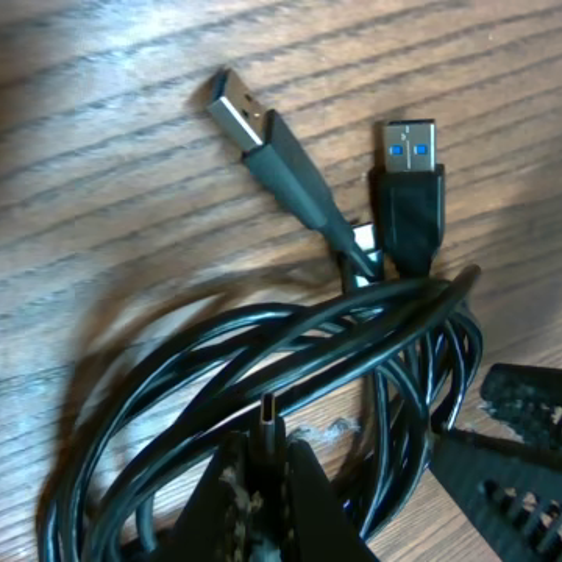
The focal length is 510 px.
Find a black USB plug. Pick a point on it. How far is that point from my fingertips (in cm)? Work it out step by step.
Where the fingertips would meet: pixel (271, 461), depth ≈ 9.5 cm
Black USB plug: pixel (411, 177), depth ≈ 12.9 cm
Forward = object depth - fingertip depth = 12.9 - 9.5 = 3.4 cm
Right of the fingertips ≈ 3.5 cm
Down from the fingertips ≈ -6.0 cm
Straight-line distance = √(forward² + right² + down²) = √(3.4² + 3.5² + (-6.0)²) = 7.7 cm
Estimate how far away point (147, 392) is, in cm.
12.5
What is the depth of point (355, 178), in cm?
13.2
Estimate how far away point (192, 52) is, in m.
0.100
